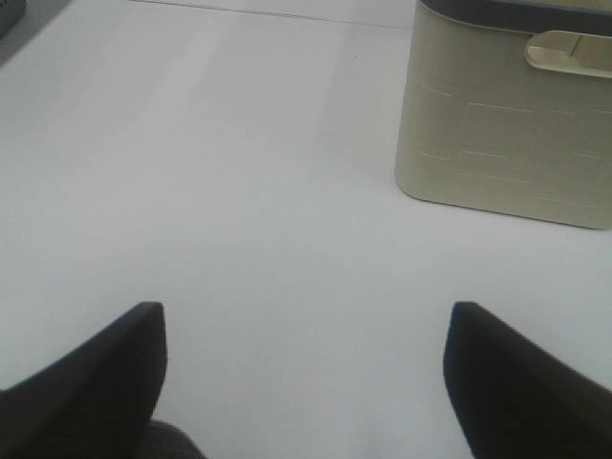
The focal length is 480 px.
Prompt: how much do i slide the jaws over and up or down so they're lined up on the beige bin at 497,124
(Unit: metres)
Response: 0.153 m to the right; 0.004 m up.

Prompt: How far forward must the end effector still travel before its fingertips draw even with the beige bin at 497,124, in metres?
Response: ~0.265 m.

